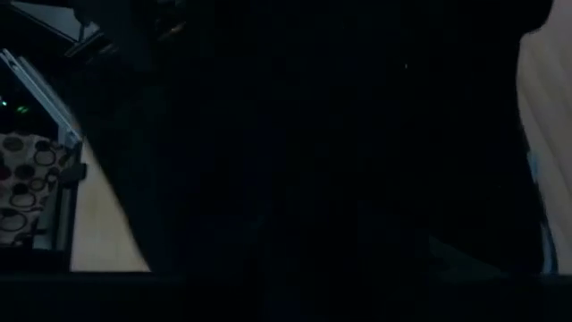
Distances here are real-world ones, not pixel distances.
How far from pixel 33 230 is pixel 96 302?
2.239m

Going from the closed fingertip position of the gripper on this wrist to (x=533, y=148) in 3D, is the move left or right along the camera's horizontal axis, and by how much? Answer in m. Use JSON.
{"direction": "right", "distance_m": 0.146}

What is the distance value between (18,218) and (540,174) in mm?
2261

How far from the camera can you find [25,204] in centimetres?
169.1

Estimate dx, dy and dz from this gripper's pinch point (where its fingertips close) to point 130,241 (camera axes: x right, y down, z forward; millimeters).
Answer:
(-199, 74, 238)

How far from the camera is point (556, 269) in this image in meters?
0.168

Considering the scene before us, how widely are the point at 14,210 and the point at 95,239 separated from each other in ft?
5.982

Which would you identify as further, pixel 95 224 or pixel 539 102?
pixel 95 224

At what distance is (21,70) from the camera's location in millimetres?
405

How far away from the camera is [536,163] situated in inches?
7.24

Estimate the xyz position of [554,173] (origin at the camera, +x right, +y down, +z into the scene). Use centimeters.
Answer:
(16.3, 0.6, 17.8)

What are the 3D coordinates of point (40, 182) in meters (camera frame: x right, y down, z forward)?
(-1.514, 0.118, 1.774)

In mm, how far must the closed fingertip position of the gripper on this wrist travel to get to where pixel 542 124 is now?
176

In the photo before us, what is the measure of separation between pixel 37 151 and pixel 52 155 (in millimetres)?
73

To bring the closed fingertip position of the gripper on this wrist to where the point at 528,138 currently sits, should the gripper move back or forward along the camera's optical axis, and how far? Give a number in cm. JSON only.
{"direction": "forward", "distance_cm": 8.0}

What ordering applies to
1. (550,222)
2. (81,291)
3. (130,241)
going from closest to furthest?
(81,291) < (550,222) < (130,241)

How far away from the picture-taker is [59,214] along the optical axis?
1.768m

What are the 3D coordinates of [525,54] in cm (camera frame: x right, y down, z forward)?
(16.3, -7.5, 20.0)

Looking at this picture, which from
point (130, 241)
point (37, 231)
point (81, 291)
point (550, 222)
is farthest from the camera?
point (37, 231)

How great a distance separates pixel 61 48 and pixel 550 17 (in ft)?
1.910

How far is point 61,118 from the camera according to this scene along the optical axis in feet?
1.451

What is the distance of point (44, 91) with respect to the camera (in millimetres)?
425

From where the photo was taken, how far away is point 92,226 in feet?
1.279

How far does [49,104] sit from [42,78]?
0.123 ft

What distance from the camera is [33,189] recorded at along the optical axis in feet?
5.705

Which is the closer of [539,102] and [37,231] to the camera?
[539,102]

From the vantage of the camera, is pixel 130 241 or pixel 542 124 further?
pixel 130 241
